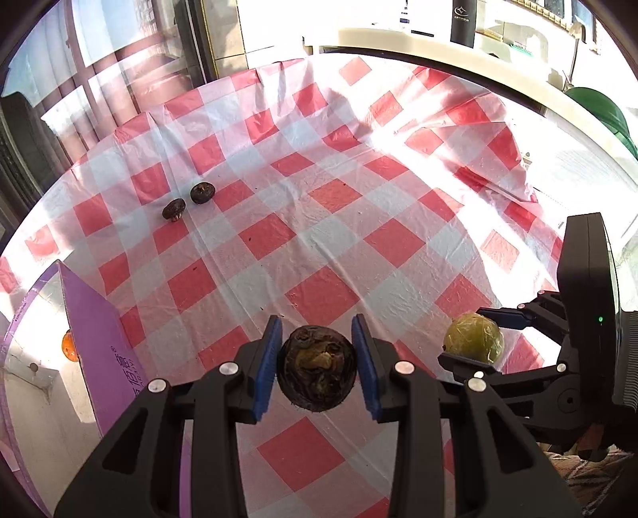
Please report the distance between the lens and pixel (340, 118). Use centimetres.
41.1 centimetres.
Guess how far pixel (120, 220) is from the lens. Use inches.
11.4 inches.
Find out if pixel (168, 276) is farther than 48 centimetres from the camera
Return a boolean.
False
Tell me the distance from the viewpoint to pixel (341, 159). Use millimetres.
389 millimetres.
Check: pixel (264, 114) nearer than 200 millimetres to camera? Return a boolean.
False
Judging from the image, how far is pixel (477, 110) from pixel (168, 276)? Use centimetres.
50.0 centimetres.
